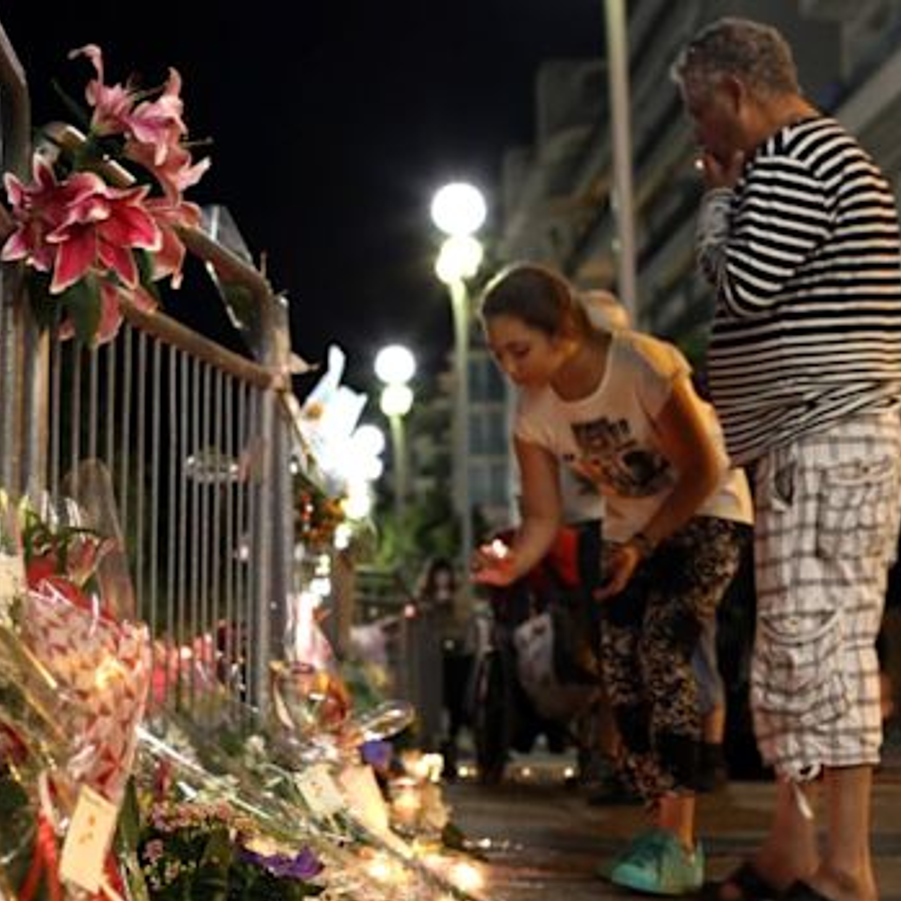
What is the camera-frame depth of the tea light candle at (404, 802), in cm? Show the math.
Opposite edges: (403, 776), (406, 827)
Real size across the line of sight ≈ 16.1 cm
Size in pixels = √((406 − 403)² + (827 − 776)²) = 51 px
Focal length ≈ 2320 px
Depth = focal length × real size / size in pixels = 2320 × 16.1 / 51 = 732.4 cm
